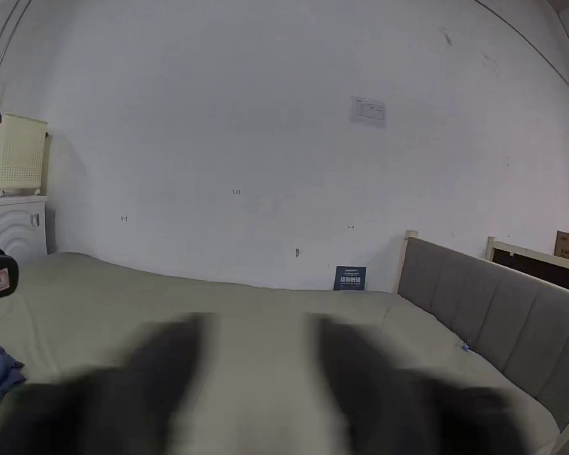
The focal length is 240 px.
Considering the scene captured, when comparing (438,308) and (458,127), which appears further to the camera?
(458,127)

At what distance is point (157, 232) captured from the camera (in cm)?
114.7

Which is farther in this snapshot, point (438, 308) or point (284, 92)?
point (284, 92)

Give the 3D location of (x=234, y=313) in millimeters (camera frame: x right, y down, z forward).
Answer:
(-187, 330, 853)

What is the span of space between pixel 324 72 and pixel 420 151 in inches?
28.00

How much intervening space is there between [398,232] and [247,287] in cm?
87.3

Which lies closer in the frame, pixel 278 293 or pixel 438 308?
pixel 438 308

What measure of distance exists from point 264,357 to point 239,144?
0.96 m

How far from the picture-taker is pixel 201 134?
1100 millimetres

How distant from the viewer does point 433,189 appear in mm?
1244

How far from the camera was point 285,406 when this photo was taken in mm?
436

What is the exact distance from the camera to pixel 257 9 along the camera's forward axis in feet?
3.31

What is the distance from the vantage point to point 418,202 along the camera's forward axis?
124.6cm

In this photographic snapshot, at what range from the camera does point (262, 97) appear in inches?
43.31

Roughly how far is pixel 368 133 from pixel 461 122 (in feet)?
2.52

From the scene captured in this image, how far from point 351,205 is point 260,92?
0.76m

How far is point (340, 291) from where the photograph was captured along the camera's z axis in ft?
3.95

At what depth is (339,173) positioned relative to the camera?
3.897ft

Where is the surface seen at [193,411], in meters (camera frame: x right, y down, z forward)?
(-0.178, 0.390, 0.374)

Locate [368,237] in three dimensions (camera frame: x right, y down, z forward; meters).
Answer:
(0.459, 0.059, 1.246)

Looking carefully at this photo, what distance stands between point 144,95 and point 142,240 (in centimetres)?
82.6
